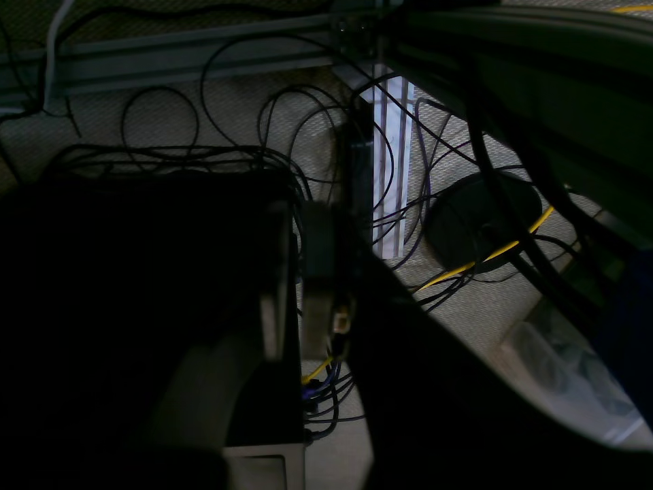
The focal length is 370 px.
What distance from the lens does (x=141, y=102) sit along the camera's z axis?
59.5 centimetres

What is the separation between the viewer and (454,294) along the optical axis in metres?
0.836

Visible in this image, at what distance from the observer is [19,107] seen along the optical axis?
1.759 ft

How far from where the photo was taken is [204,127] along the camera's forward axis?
62.9 cm

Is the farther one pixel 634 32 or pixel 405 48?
pixel 405 48

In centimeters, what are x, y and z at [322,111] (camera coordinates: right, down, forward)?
(-0.8, -22.8, 63.4)

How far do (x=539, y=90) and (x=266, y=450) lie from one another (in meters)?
0.284

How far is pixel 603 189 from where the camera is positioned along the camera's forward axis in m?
0.167

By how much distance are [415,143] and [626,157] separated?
0.523 meters

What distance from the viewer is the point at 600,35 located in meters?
0.168

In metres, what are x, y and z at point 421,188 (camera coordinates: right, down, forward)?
(0.177, -0.106, 0.707)

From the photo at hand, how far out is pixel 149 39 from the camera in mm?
518

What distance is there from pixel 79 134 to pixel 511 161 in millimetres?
778

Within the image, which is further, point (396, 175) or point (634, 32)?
point (396, 175)

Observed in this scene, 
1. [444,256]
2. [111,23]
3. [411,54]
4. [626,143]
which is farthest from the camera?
[444,256]

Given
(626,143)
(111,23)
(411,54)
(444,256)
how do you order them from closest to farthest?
(626,143) < (411,54) < (111,23) < (444,256)

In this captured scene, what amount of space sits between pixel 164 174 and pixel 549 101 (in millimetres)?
627

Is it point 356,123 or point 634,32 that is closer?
point 634,32

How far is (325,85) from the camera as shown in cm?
61.3

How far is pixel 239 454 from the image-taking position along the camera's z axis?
10.41 inches

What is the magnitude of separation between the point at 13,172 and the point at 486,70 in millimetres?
772

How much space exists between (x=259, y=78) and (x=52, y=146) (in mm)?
383

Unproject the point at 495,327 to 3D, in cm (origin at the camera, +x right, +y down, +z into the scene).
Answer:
(40.0, 19.5, 90.0)
